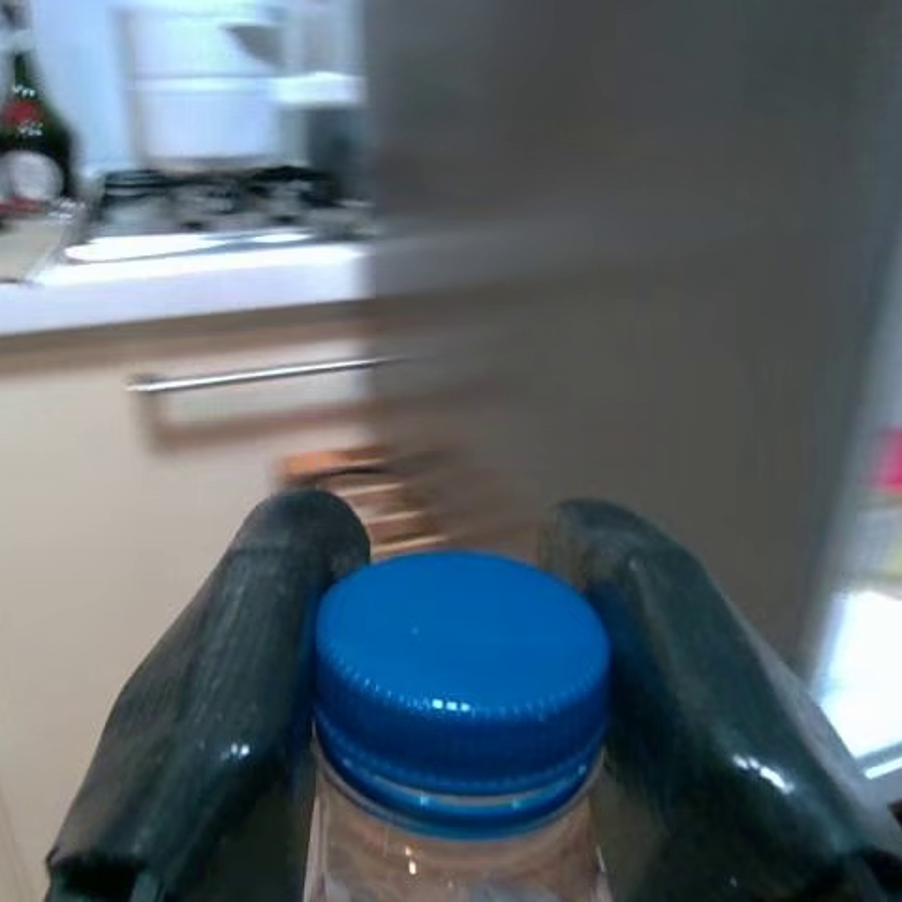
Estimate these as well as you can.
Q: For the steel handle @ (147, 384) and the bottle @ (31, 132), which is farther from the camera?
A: bottle
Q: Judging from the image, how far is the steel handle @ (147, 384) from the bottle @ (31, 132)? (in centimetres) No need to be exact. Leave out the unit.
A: 46
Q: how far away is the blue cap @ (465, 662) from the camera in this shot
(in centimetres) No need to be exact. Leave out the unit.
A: 7
